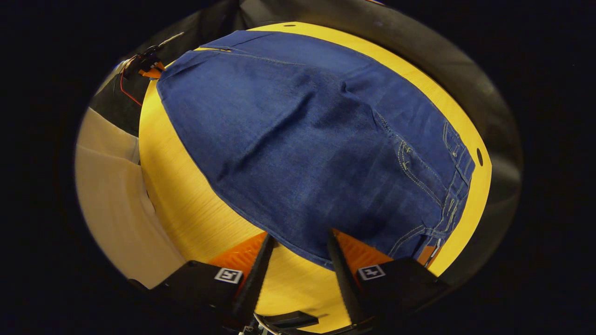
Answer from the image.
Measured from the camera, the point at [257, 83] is 16.6 cm away.
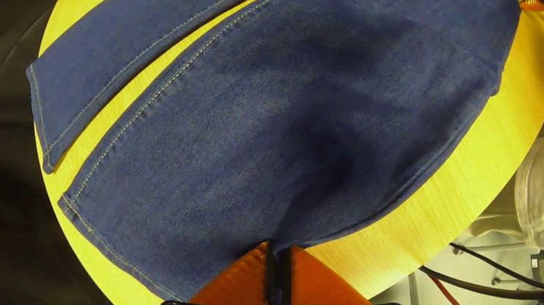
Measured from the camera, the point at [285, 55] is 15.3 cm away.
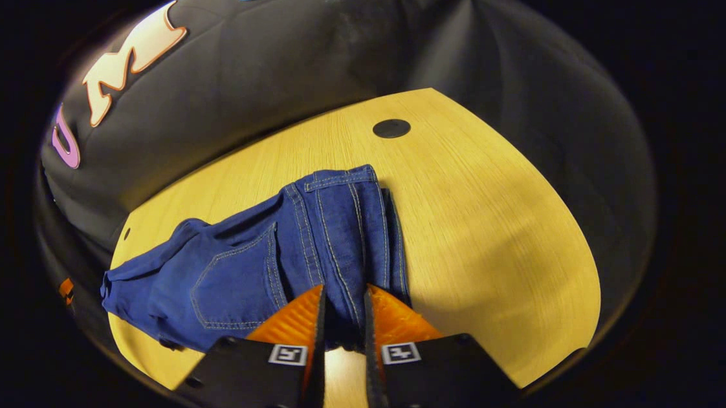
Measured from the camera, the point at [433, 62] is 32.0 cm away.
